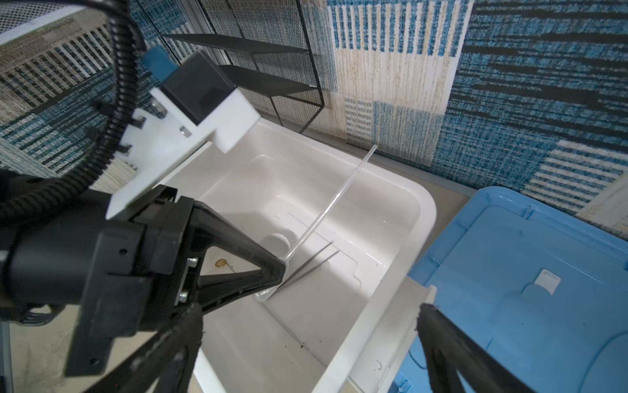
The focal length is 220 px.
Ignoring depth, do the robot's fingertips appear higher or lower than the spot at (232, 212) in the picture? The robot's fingertips are lower in the picture.
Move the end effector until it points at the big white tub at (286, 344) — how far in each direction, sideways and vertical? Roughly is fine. Translate 3 centimeters to the left and 24 centimeters down.
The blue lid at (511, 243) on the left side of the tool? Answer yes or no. no
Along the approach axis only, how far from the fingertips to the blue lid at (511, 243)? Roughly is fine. Approximately 19 centimeters.
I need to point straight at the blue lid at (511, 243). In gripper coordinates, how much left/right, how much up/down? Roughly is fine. The sideways and vertical offset from the gripper's axis to the blue lid at (511, 243) is 29 centimeters to the right and 12 centimeters down.
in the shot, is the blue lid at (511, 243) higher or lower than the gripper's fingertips In the shot, the blue lid at (511, 243) appears higher than the gripper's fingertips.
